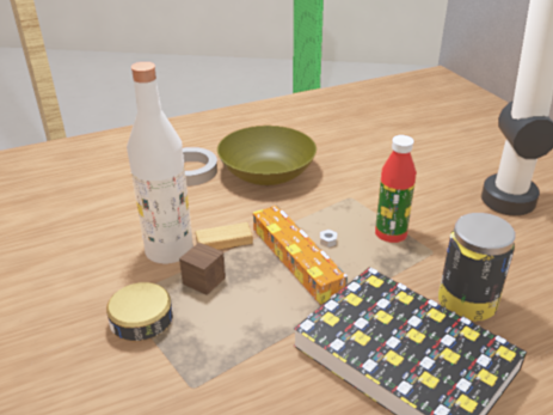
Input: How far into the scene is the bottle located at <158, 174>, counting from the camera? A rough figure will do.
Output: 842 millimetres.
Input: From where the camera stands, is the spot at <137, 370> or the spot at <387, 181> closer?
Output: The spot at <137, 370>.
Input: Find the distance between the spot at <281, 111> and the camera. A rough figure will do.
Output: 1375 millimetres.
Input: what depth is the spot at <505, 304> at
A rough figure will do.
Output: 848 millimetres.
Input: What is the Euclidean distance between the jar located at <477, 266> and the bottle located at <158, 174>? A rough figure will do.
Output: 449 millimetres.
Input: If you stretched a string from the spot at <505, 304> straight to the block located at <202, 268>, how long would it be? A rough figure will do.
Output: 440 millimetres.
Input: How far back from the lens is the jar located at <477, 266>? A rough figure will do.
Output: 761 millimetres.
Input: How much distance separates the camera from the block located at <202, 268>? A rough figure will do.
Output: 844 millimetres.
